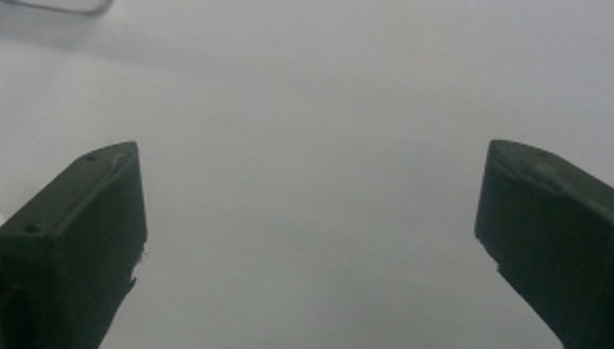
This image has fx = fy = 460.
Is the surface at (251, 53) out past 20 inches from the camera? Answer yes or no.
no
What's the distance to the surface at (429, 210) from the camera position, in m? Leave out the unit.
0.155
